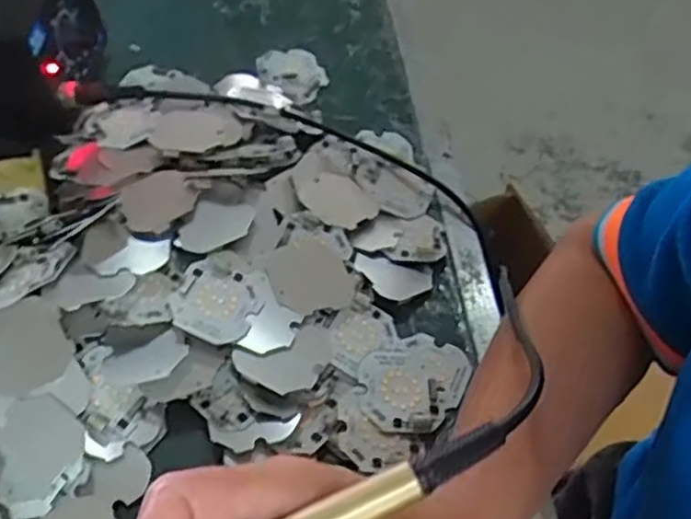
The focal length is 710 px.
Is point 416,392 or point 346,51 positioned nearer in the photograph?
point 416,392

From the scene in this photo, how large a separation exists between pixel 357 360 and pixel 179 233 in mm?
127

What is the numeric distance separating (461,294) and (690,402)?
0.531ft

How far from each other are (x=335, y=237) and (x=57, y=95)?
22.4cm

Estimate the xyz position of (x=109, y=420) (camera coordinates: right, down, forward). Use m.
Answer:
(-0.124, 0.084, 0.371)

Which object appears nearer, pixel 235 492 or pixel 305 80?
pixel 235 492

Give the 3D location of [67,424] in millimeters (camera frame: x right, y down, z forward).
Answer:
(-140, 83, 355)

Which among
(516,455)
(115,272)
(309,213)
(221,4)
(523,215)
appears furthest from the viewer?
(523,215)

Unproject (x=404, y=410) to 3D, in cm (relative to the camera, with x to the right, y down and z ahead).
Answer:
(3.2, 8.2, 38.1)

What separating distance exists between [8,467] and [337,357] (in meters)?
0.176

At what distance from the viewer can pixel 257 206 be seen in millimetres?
429

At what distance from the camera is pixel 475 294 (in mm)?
439

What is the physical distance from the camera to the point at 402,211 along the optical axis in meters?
0.473

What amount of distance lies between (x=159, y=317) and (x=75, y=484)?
9.2cm

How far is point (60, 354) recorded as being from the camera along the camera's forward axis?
374 millimetres

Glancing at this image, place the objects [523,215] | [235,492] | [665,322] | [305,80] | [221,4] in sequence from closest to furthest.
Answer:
[235,492] < [665,322] < [305,80] < [221,4] < [523,215]

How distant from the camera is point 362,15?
2.013 ft

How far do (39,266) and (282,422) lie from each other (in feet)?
0.517

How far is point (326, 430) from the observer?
37.7 centimetres

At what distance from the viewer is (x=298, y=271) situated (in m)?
0.416

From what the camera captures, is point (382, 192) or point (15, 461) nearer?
point (15, 461)

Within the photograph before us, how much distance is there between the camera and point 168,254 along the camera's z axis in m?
0.407

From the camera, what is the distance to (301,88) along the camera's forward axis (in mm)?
546
